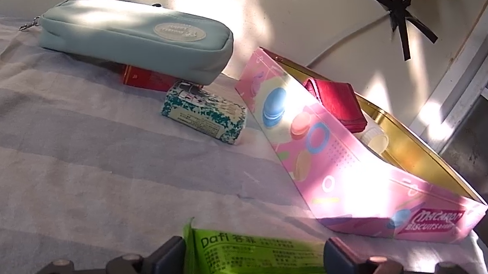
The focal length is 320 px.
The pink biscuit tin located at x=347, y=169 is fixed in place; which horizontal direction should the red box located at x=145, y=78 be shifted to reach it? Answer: right
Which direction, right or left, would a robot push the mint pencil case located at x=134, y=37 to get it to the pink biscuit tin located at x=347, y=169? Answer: right
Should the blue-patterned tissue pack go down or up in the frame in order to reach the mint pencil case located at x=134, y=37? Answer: up
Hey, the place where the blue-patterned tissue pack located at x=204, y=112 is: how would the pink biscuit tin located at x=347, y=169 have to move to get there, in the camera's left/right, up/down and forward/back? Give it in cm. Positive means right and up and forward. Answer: -11.6, +5.1, +3.5
